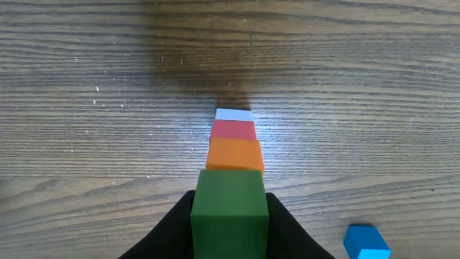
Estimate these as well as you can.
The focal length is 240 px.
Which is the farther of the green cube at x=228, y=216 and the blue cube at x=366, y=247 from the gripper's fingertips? The blue cube.
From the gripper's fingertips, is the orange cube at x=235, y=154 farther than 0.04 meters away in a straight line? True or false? False.
